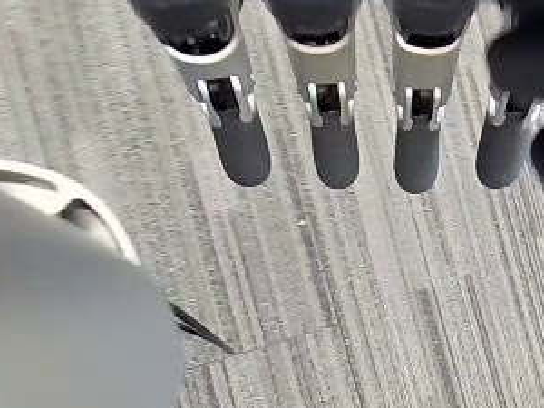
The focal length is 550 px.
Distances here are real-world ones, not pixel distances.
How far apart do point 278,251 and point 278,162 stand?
0.331ft

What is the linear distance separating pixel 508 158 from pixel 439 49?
0.041 m

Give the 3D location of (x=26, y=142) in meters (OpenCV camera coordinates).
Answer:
(-0.222, -0.053, 0.599)

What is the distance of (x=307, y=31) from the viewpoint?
0.138 meters

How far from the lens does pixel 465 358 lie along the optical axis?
25.34 inches

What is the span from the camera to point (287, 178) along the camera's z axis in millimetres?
645

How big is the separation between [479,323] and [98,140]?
1.569 feet

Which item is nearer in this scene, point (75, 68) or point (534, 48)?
point (534, 48)

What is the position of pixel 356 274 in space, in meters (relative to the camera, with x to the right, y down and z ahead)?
(0.097, 0.082, 0.636)

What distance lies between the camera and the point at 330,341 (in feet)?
2.015

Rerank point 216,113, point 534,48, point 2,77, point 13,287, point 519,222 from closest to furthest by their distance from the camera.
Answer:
1. point 534,48
2. point 13,287
3. point 216,113
4. point 2,77
5. point 519,222

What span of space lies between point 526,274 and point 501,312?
0.227 ft

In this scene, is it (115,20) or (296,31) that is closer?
(296,31)

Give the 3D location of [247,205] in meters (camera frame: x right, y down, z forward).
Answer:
(-0.024, 0.003, 0.629)

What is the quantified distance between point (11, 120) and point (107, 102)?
0.084m

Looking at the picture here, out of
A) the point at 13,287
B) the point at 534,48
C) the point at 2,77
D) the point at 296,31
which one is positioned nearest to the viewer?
the point at 534,48

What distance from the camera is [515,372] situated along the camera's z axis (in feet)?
2.151

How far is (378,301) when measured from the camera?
0.635 metres

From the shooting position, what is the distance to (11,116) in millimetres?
602

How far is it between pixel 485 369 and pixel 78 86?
0.554 m

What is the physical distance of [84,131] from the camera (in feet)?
2.010

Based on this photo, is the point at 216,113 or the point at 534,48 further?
the point at 216,113

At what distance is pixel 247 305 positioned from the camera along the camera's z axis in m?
0.605
